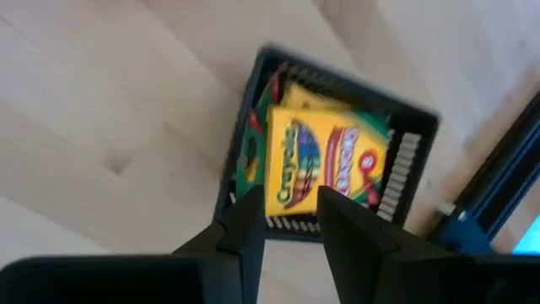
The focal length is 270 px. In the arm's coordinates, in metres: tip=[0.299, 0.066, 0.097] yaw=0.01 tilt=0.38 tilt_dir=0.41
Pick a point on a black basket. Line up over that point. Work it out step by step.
Black basket: pixel (338, 80)
Spot straight below the gripper: (247, 158)
Offset right in the picture: about 0.057 m
Offset up in the picture: about 0.048 m
Picture right, in the arm's axes = (cos(yaw), sin(yaw)) = (cos(0.01), sin(0.01)) = (1.000, 0.010)
Picture up, in the arm's axes = (-sin(yaw), cos(yaw)) = (-0.010, 1.000)
Move = offset right * picture right + offset up * picture up = 0.057 * (1.000, 0.010) + 0.048 * (-0.010, 1.000) = (0.057, 0.049) m
Target = tip + move = (0.299, 0.066) + (0.057, 0.049) = (0.356, 0.115) m
Length of the move = sqrt(0.057^2 + 0.049^2) = 0.075 m
Lined up to begin with (within 0.02 m)? 0.075 >= 0.02, so no
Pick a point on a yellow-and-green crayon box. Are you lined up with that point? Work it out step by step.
Yellow-and-green crayon box: pixel (321, 156)
Spot straight below the gripper: (247, 158)
Offset right in the picture: about 0.049 m
Offset up in the picture: about -0.001 m
Picture right, in the arm's axes = (cos(yaw), sin(yaw)) = (cos(0.01), sin(0.01)) = (1.000, 0.010)
Picture up, in the arm's axes = (-sin(yaw), cos(yaw)) = (-0.010, 1.000)
Move = offset right * picture right + offset up * picture up = 0.049 * (1.000, 0.010) + (-0.001) * (-0.010, 1.000) = (0.049, -0.001) m
Target = tip + move = (0.299, 0.066) + (0.049, -0.001) = (0.348, 0.065) m
Length of the move = sqrt(0.049^2 + (-0.001)^2) = 0.049 m
Lined up (within 0.02 m)? 0.049 >= 0.02, so no
